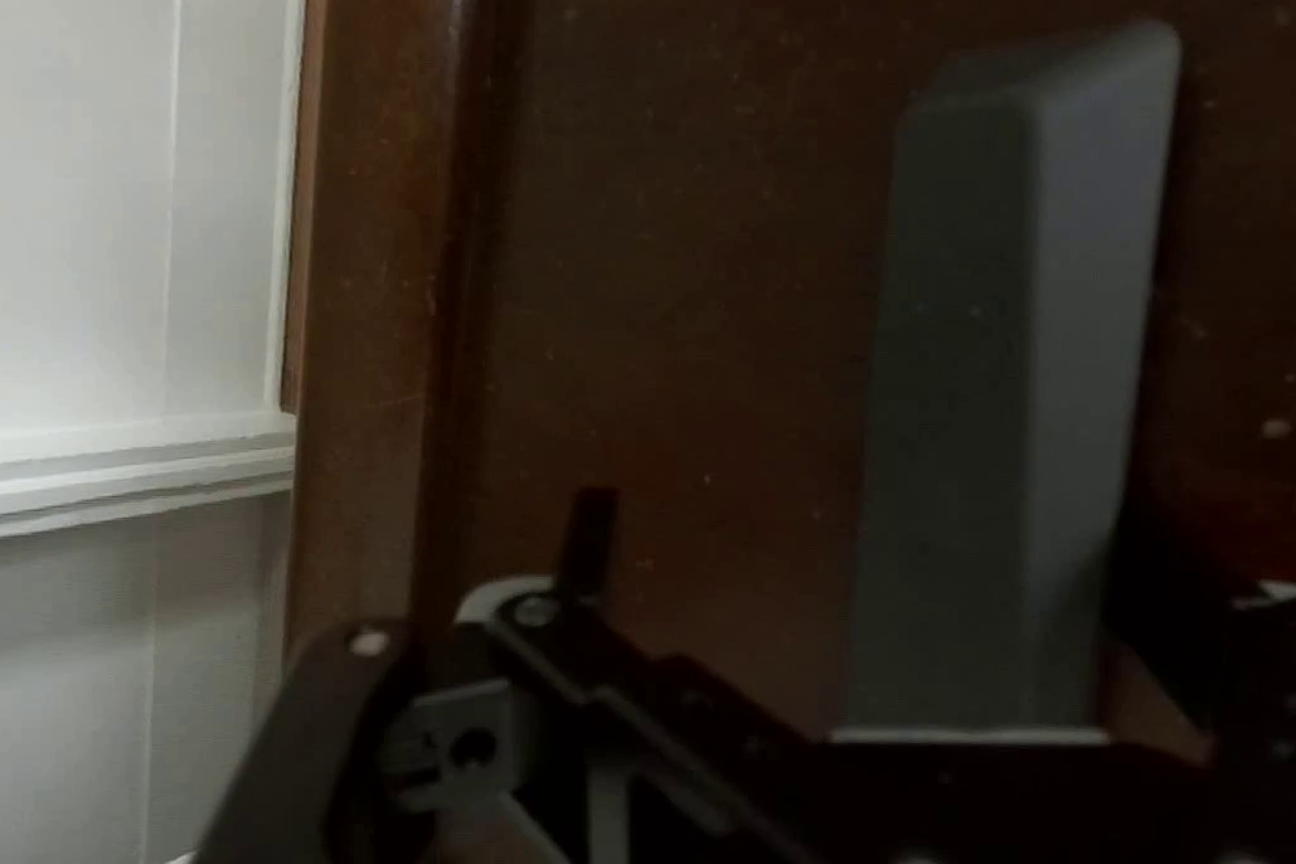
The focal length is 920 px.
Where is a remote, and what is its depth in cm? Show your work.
Pixel: (977, 386)
Edge pixels: (870, 365), (1137, 397)
Apparent size = √((1137 - 870)² + (397 - 365)²) = 269 px
Real size ≈ 4.2 cm
Distance from the camera = focal length · real size / apparent size = 920 · 4.2 / 269 = 14.4 cm
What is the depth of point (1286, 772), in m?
0.082
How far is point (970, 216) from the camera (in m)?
0.142
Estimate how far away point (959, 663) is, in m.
0.153
